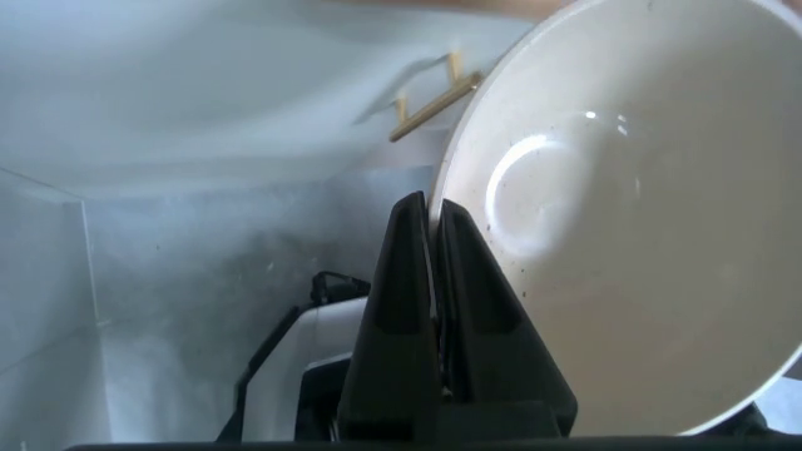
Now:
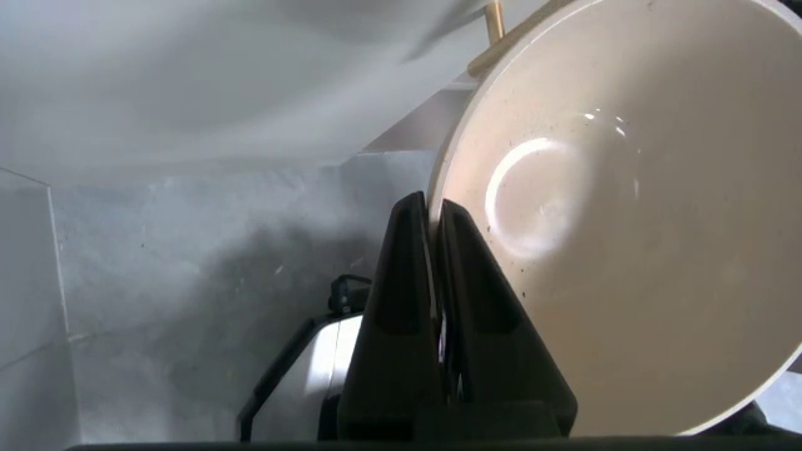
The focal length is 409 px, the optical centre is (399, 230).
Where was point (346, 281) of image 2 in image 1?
[325, 276]
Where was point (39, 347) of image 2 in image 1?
[78, 328]
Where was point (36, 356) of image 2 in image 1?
[76, 335]
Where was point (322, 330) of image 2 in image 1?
[302, 315]
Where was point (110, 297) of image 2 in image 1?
[131, 289]
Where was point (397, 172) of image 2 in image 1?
[375, 185]
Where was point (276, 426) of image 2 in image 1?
[265, 393]
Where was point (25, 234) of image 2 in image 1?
[67, 238]
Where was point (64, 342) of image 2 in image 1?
[94, 326]
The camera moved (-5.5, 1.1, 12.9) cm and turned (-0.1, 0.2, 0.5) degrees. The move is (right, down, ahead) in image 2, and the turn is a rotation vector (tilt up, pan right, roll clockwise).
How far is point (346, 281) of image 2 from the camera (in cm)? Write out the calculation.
Same point in image 1: (325, 276)
Lens distortion: small
With the camera's turn undone = (325, 276) rotated by (0.1, -0.2, -0.5) degrees = (324, 276)
Parallax in x = 324 - 346 = -22 px
Pixels from centre = 324 - 399 = -75 px
Depth = (focal length * move right - pixels from centre * move ahead) / parallax = (409 * (-5.5) - (-75) * 12.9) / (-22) = (-2249.5 - (-967.5)) / (-22) = -1282 / (-22) = 58.3 cm
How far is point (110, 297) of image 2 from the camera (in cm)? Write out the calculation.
Same point in image 1: (131, 289)
Lens distortion: small
With the camera's turn undone = (131, 289) rotated by (0.1, -0.2, -0.5) degrees = (130, 291)
Parallax in x = 130 - 110 = 20 px
Pixels from centre = 130 - 399 = -269 px
Depth = (focal length * move right - pixels from centre * move ahead) / parallax = (409 * (-5.5) - (-269) * 12.9) / 20 = (-2249.5 - (-3470.1)) / 20 = 1220.6 / 20 = 61.0 cm
